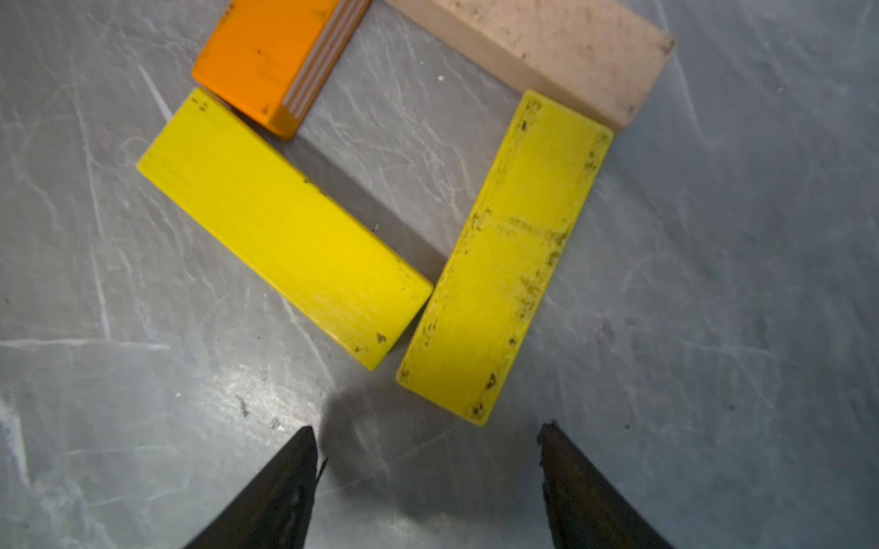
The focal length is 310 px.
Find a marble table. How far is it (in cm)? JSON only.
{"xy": [143, 427], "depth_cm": 10.2}
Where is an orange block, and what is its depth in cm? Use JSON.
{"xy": [266, 61], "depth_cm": 9.1}
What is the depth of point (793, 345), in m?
0.102
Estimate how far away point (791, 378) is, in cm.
10.2
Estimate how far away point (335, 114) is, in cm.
10.4
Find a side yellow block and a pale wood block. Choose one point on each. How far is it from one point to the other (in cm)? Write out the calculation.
Side yellow block: at (506, 256), depth ≈ 8.9 cm
Pale wood block: at (547, 52), depth ≈ 9.0 cm
Difference in the image plane ≈ 5.7 cm
Depth difference = 9.0 − 8.9 = 0.1 cm
Straight-line distance = √(difference in the image plane² + depth difference²) = √(5.7² + 0.1²) = 5.7 cm
